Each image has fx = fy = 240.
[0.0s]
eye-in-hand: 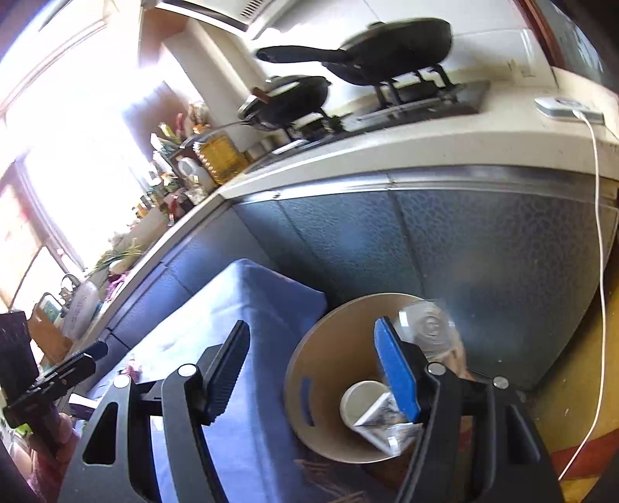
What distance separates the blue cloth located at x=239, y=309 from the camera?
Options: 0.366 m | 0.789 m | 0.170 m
0.366 m
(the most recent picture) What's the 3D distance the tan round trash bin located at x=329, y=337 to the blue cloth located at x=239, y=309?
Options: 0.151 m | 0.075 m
0.151 m
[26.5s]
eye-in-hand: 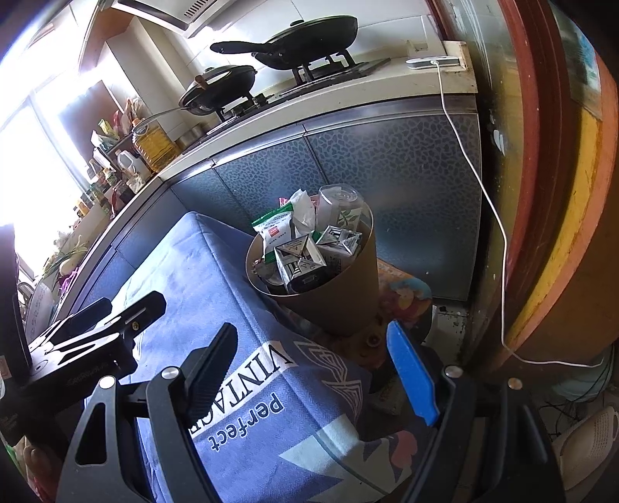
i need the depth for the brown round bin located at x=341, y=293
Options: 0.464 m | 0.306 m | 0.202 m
0.306 m
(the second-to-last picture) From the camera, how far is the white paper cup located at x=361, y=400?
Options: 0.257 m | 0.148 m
0.257 m
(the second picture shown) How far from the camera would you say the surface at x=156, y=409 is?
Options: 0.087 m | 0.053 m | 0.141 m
0.053 m
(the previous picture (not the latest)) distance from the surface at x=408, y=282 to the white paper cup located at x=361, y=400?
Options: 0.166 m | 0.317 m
0.317 m
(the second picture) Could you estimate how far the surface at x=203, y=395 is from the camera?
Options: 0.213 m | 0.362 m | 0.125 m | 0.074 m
0.074 m
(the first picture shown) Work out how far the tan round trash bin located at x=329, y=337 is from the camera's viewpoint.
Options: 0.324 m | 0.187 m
0.324 m
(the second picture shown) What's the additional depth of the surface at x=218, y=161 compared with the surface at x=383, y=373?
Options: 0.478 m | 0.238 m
0.238 m
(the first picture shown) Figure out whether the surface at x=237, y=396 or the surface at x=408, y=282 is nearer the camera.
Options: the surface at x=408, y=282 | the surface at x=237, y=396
the surface at x=237, y=396
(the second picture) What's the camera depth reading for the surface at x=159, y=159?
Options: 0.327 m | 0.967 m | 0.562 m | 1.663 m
0.967 m
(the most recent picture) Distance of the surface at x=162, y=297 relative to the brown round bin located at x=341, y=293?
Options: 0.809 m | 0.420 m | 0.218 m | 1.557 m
0.218 m
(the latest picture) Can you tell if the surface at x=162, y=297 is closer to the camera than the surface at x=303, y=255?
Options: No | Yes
Yes
